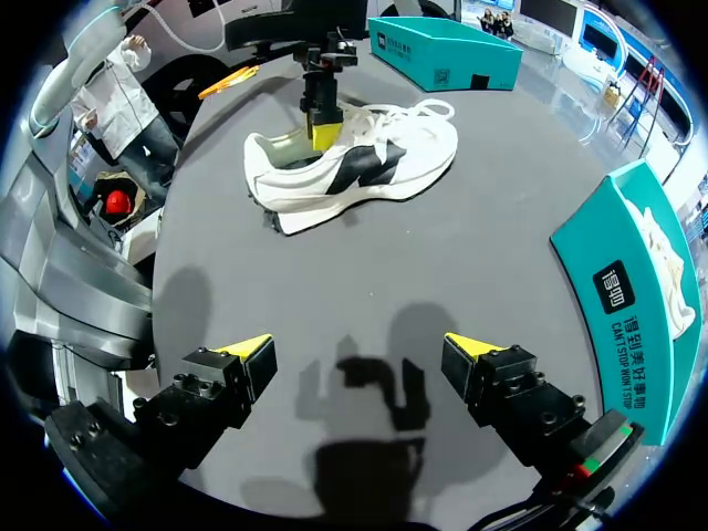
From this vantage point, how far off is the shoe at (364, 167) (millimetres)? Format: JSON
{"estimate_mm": 244}

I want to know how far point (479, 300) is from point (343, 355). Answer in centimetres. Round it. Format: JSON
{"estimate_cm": 16}

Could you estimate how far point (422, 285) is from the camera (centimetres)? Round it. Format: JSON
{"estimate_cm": 25}

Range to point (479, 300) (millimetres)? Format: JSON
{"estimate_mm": 234}

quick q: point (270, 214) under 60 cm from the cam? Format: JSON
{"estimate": true}

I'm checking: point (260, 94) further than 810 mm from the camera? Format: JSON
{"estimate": false}

